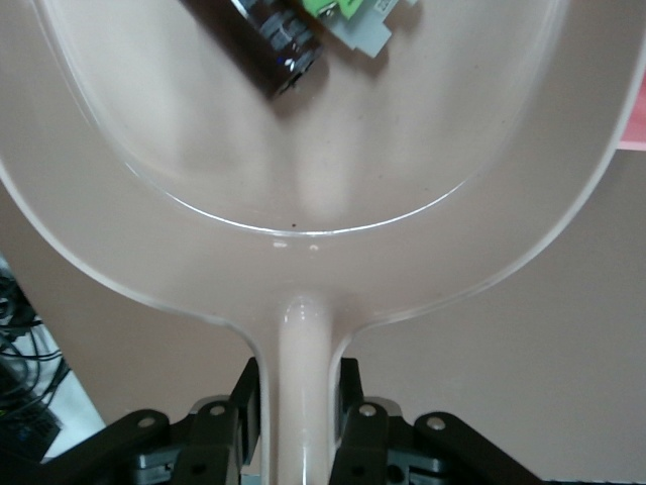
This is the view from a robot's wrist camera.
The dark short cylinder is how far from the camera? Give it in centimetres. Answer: 15.4
